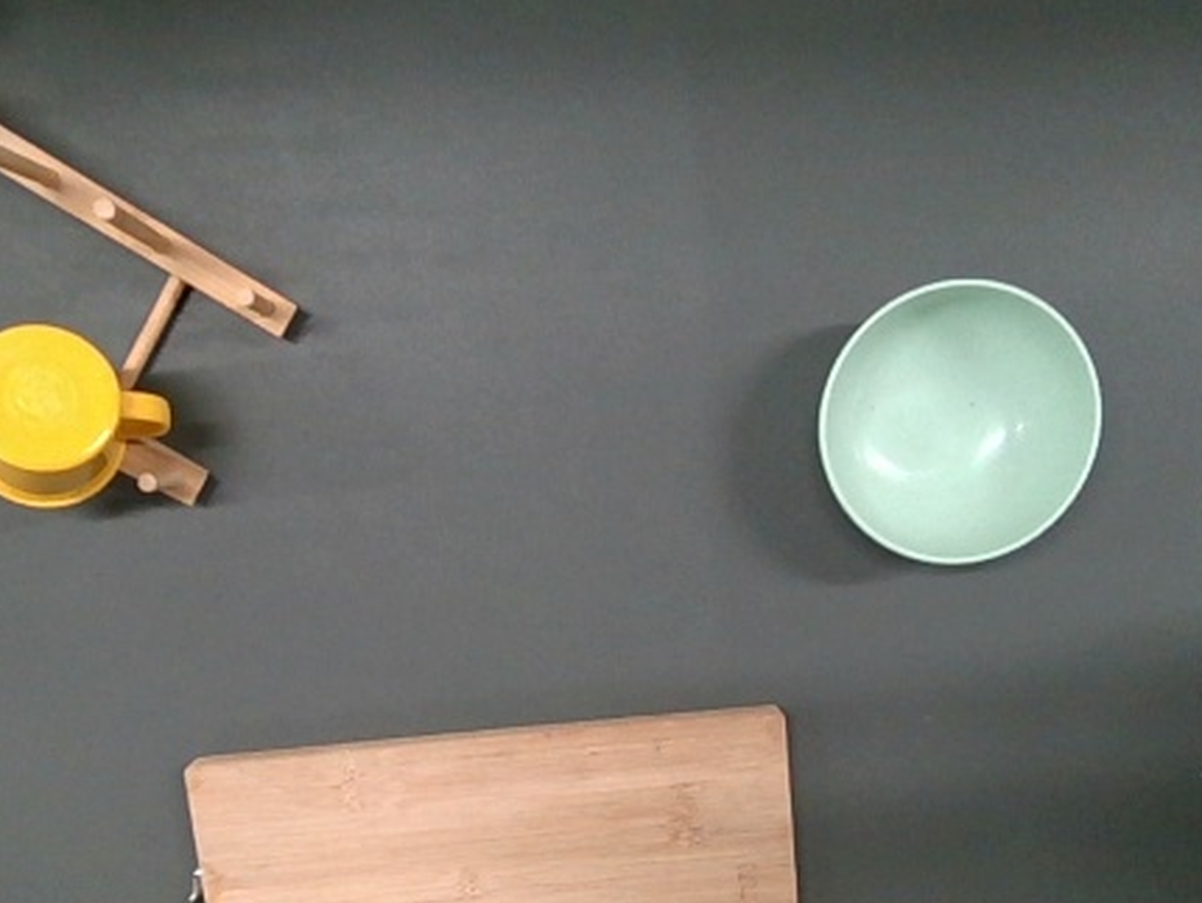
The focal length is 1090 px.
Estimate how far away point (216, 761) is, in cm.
60.2
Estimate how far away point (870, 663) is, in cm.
59.3
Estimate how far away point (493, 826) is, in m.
0.60
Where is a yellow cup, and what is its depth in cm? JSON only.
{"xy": [48, 420], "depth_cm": 47.8}
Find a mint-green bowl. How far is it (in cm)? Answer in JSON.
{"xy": [960, 406], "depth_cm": 55.6}
